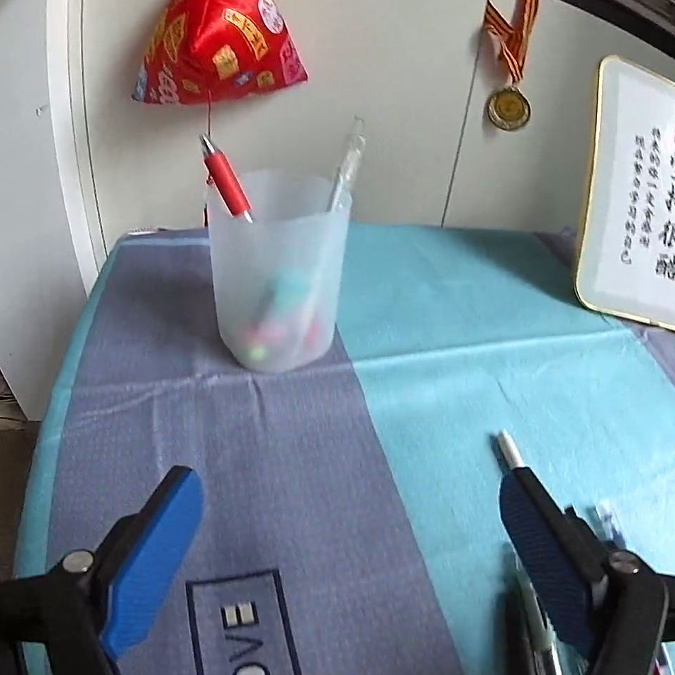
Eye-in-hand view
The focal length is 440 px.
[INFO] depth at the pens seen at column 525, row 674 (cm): 13.1
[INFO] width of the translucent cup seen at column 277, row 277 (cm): 6.8
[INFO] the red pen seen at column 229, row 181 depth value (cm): 20.9
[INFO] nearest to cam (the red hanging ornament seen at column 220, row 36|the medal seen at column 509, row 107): red hanging ornament
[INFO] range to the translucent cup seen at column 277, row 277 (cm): 20.9
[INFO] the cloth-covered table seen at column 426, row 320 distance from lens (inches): 11.8
